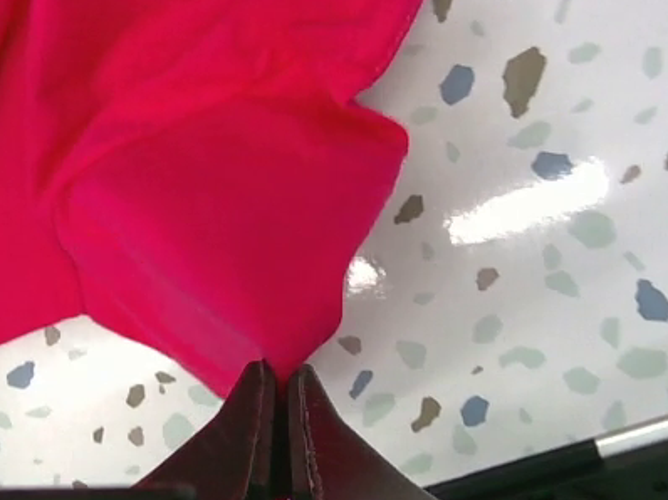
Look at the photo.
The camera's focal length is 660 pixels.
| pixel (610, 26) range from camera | 26cm |
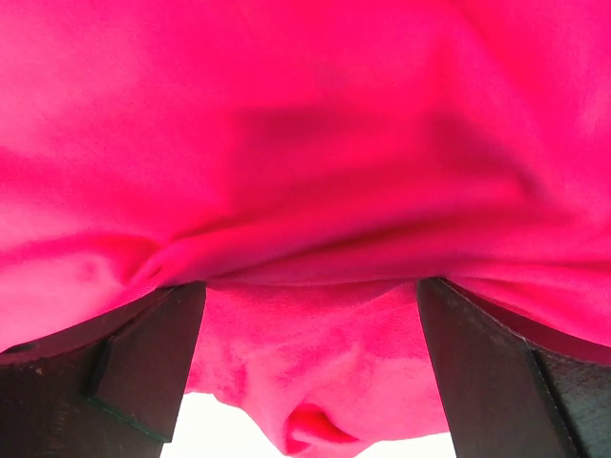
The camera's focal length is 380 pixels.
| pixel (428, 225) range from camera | 13cm |
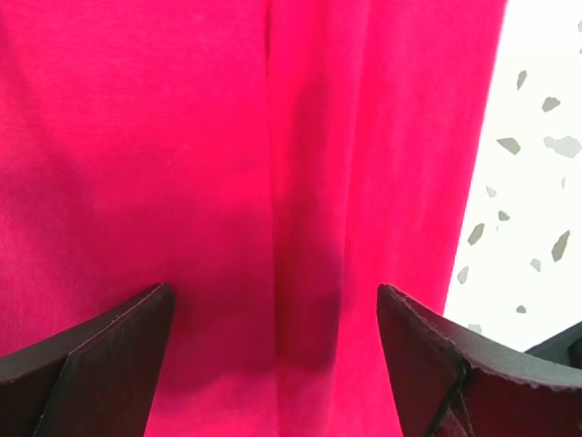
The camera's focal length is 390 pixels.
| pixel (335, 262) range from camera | 16cm |
